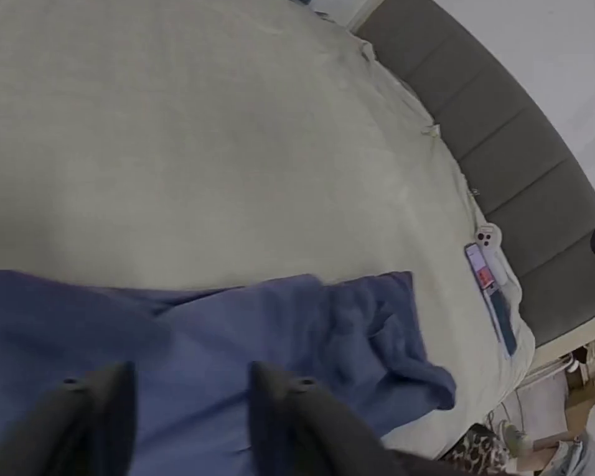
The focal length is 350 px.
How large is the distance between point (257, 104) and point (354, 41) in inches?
30.36

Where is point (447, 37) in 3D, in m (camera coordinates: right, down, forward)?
(0.474, -0.556, 0.882)

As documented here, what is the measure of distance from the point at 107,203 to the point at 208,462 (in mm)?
192

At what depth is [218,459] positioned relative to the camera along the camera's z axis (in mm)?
194

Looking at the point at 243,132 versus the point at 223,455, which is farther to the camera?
the point at 243,132

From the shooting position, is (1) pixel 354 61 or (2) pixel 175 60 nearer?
(2) pixel 175 60

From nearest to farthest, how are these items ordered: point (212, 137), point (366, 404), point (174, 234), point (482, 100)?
point (174, 234) < point (366, 404) < point (212, 137) < point (482, 100)

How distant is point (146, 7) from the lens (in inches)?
15.42

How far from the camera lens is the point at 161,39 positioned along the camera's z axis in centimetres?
37.2

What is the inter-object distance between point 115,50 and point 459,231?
27.02 inches

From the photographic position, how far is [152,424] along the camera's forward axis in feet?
0.581

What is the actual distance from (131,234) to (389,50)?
1078 millimetres

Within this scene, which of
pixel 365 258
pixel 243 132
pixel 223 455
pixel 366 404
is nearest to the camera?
pixel 223 455

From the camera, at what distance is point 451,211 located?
2.362 ft

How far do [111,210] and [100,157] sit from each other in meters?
0.050

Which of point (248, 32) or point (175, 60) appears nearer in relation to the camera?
point (175, 60)

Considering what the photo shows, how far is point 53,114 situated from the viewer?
8.71 inches

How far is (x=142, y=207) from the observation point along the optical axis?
246 millimetres

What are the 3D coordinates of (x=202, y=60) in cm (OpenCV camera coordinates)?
(-11.3, -23.1, 40.5)

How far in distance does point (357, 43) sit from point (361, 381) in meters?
1.037

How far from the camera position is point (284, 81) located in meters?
0.524

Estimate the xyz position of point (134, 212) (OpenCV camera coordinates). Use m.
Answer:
(-0.119, -0.018, 0.239)

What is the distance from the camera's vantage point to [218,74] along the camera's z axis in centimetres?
41.2
